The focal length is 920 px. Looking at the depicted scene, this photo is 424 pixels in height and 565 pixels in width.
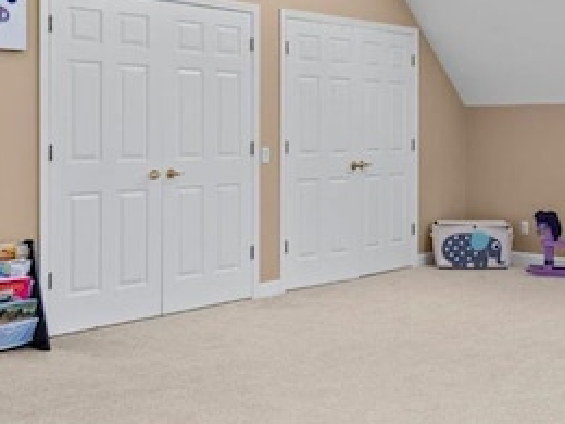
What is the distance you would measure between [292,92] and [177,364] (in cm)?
245

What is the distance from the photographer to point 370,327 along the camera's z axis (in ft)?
17.6

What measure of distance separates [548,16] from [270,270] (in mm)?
2788

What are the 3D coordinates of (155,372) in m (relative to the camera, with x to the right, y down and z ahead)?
(-0.59, 0.75, 4.52)

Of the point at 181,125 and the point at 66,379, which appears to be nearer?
the point at 66,379

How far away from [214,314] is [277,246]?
0.84m

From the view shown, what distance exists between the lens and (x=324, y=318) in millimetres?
5648

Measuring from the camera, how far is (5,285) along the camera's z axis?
504 centimetres

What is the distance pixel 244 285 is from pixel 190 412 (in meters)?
2.39

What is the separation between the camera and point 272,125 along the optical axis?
6343 millimetres

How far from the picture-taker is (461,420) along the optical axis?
3.65m

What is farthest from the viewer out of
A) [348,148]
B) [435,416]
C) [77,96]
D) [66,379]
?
[348,148]

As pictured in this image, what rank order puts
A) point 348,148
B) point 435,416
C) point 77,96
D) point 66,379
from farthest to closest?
point 348,148, point 77,96, point 66,379, point 435,416

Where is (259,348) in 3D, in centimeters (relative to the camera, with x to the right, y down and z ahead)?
(-11, 71, 493)

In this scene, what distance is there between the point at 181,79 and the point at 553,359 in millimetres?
2804

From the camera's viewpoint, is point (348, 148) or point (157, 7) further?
point (348, 148)

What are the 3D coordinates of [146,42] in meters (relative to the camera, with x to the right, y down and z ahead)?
(-0.81, -1.02, 5.59)

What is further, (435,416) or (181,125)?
(181,125)

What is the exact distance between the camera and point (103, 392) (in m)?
4.23

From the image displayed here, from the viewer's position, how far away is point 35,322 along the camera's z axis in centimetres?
509

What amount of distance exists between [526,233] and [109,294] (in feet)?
12.1

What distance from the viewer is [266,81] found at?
247 inches

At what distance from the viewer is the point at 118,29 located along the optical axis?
5.46 m
